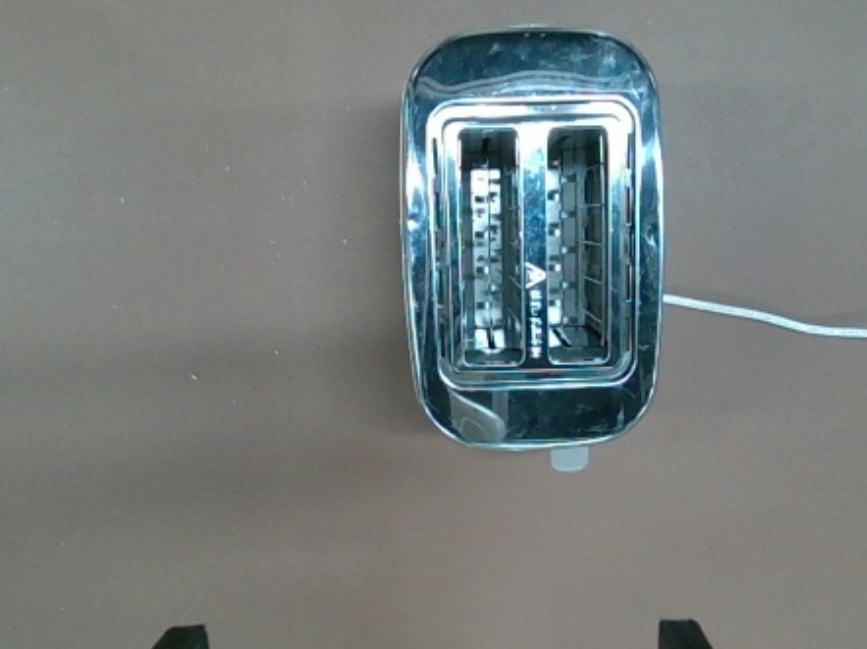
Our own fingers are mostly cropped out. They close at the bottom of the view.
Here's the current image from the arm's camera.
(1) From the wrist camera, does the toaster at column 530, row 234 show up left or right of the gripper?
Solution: right
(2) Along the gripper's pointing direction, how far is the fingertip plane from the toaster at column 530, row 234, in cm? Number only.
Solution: 29.7
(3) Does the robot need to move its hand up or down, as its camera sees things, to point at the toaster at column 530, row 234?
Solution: up
